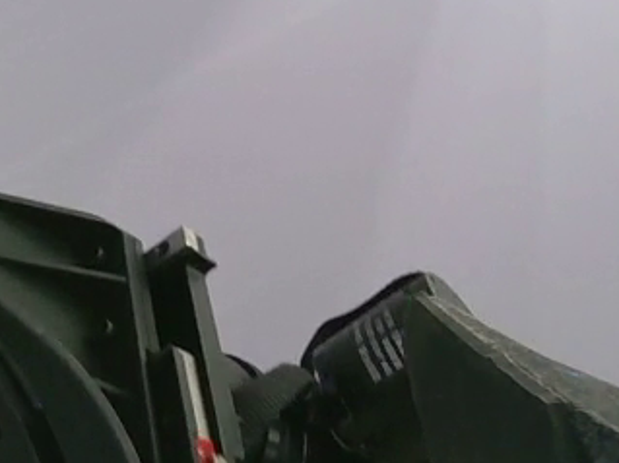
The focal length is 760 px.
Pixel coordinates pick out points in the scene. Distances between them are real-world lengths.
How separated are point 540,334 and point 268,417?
518 millimetres

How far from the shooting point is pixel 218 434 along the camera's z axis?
21.0 cm

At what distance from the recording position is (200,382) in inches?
8.73

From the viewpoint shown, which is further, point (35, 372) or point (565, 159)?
point (565, 159)

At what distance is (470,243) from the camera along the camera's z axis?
74.6 centimetres

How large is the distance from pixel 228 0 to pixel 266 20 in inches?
2.16

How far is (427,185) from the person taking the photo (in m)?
0.76

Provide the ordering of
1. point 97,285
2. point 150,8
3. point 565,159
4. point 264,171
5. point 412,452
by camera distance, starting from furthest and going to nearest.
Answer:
1. point 150,8
2. point 264,171
3. point 565,159
4. point 412,452
5. point 97,285

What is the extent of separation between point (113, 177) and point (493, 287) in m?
0.42

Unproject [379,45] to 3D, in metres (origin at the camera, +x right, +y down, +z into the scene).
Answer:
(0.070, -0.191, 0.799)

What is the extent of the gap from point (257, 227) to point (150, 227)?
11.9 centimetres

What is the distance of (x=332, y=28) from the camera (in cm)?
81.3

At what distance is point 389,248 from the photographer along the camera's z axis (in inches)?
29.96

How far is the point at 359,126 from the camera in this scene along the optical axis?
787mm

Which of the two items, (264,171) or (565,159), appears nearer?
(565,159)

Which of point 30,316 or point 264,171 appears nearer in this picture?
point 30,316

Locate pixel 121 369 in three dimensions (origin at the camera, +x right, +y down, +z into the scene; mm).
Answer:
(-55, 40, 217)

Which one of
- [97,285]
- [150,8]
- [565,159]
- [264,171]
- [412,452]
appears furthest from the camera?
[150,8]

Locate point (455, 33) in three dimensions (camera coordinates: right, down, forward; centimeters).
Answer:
(14.3, -19.8, 78.5)

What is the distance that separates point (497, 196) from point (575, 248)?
8.2cm

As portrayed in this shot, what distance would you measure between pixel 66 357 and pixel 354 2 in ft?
2.24

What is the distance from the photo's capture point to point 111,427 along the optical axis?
0.19 meters

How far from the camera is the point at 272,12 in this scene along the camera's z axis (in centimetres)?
83.2
